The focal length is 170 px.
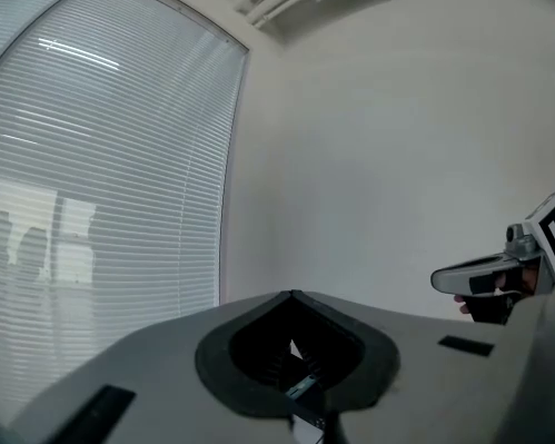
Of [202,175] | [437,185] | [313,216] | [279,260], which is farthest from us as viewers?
[279,260]

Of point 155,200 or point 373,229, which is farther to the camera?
point 373,229

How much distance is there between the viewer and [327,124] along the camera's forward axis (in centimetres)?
71.1

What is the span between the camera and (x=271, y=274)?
839 millimetres

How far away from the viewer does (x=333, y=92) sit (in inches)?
27.65

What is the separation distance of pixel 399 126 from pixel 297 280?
78.1 centimetres

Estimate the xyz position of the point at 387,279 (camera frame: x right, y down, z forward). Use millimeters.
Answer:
(373, 203, 495)

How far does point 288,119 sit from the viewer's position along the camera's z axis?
0.888 meters

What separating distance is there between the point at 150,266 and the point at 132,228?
130 millimetres

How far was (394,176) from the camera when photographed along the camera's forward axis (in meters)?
0.511

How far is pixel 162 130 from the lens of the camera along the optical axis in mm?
490

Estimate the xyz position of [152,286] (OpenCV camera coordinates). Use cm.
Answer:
(-39.8, 20.9, 45.6)

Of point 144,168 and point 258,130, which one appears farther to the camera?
point 258,130

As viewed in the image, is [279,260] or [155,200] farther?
[279,260]

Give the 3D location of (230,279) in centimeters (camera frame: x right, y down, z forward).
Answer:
(-19.2, 23.7, 66.2)

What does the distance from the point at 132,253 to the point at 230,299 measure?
40.1 cm

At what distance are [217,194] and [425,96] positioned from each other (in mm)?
956

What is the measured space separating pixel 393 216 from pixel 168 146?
83.1cm

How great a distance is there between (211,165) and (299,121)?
1.764 feet

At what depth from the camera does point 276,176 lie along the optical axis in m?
0.894

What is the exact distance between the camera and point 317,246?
2.265 feet

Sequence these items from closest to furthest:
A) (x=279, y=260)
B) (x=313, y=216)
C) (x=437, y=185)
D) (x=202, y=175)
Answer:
1. (x=437, y=185)
2. (x=202, y=175)
3. (x=313, y=216)
4. (x=279, y=260)

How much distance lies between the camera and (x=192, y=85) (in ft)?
1.836
